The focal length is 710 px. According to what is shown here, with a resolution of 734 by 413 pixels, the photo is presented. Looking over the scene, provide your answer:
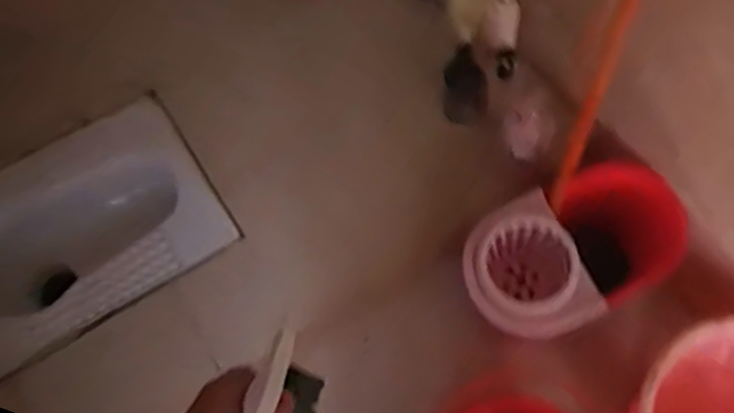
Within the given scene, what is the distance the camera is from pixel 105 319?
4.414 feet

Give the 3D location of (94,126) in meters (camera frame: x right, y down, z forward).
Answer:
(-0.504, -0.152, 1.410)

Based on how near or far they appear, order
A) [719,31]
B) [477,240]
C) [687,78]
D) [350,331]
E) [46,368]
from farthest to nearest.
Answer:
[350,331]
[46,368]
[477,240]
[687,78]
[719,31]

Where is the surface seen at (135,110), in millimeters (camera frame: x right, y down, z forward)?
(-441, -187, 1438)

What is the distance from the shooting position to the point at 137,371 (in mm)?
1383

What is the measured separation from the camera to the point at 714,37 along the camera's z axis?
890 millimetres

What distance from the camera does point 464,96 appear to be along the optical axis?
54.50 inches

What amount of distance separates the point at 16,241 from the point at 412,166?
0.762m

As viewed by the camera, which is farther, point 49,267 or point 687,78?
point 49,267

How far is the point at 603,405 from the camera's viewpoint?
1567 mm

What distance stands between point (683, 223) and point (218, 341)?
88.8 cm

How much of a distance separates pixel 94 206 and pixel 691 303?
1.126 meters

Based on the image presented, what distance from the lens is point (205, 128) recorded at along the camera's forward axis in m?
1.458

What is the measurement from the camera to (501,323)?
116.3cm

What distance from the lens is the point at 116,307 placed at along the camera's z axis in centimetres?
134.6

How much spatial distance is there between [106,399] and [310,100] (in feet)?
2.167

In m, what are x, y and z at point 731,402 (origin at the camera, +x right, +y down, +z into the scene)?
(0.563, 0.305, 1.055)

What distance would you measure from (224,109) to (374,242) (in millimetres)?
394

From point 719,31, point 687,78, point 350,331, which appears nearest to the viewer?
point 719,31

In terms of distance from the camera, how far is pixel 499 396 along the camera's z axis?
1146mm

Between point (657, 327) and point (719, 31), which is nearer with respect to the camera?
point (719, 31)

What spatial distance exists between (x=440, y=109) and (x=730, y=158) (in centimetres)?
57.4
